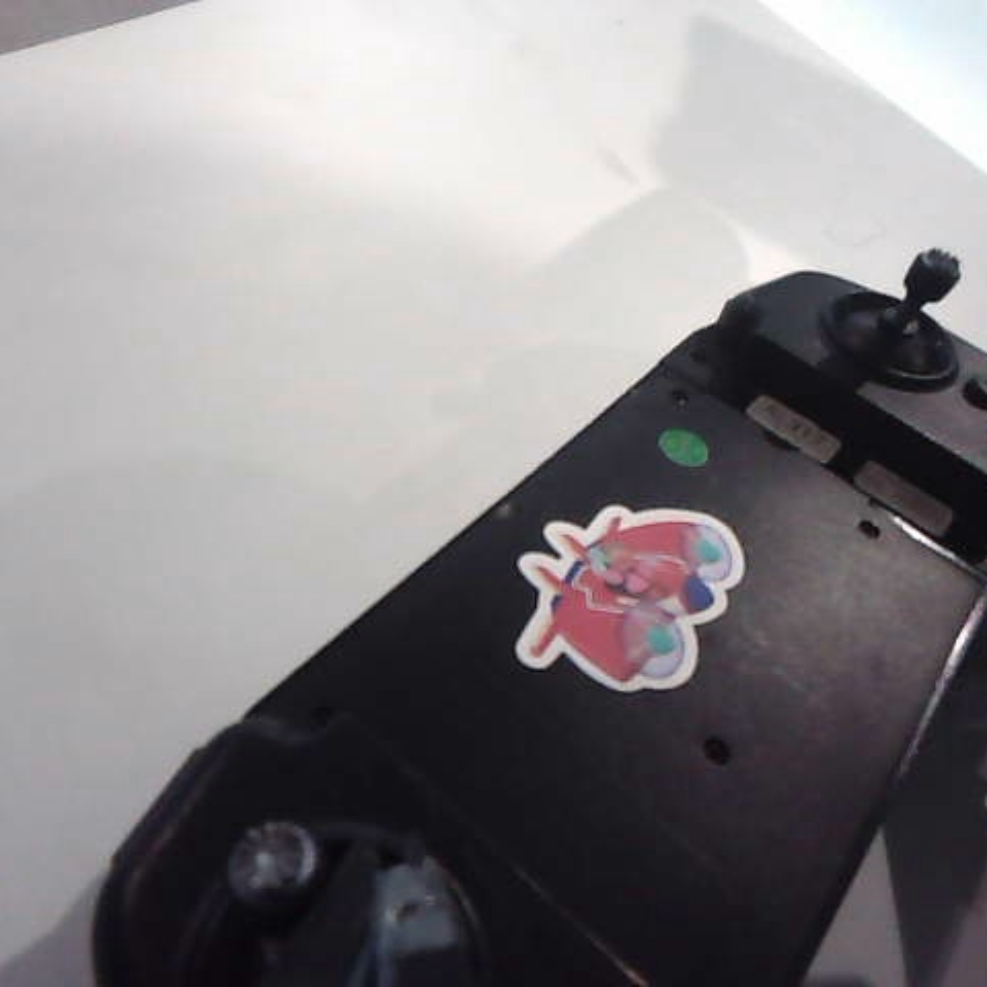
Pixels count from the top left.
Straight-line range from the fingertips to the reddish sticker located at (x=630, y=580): 79 millimeters.
